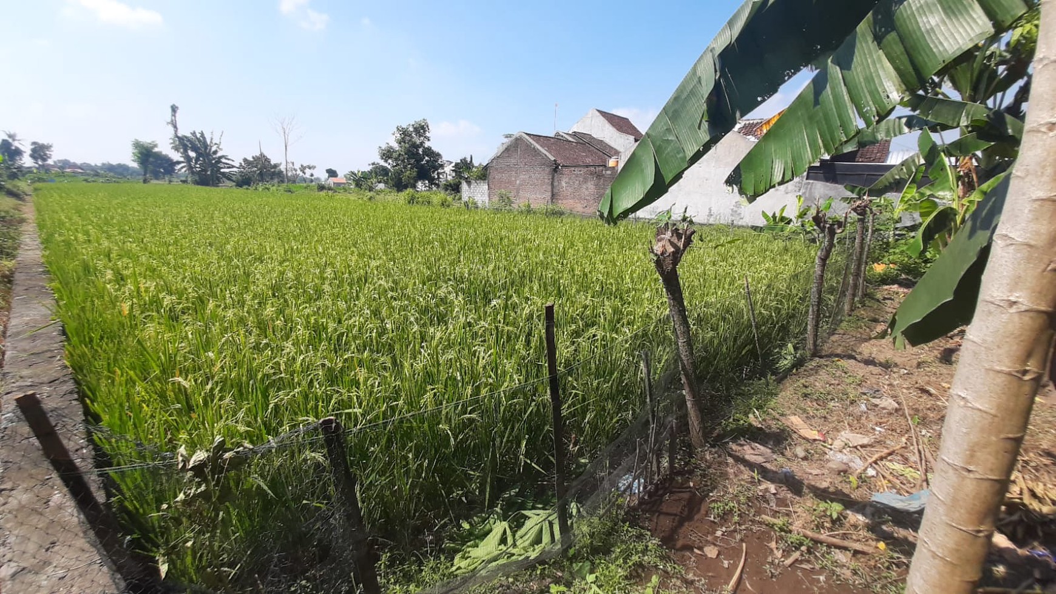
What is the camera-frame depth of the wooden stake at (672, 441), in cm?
264.8
